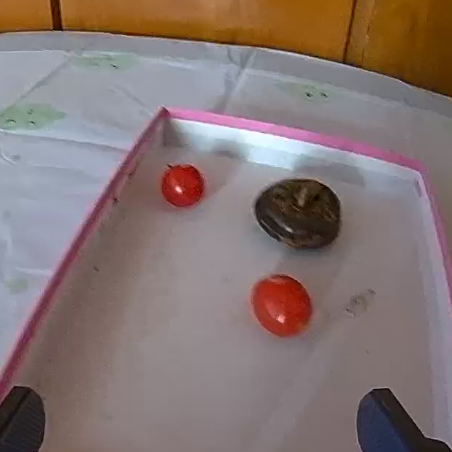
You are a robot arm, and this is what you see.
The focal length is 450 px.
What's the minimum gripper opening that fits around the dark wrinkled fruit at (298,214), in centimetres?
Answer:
approximately 5 cm
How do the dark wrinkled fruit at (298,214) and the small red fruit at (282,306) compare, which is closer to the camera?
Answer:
the small red fruit
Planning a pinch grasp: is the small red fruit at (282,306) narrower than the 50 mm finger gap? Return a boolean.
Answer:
true
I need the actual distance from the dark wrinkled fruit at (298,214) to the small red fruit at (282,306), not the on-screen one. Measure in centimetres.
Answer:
approximately 6 cm
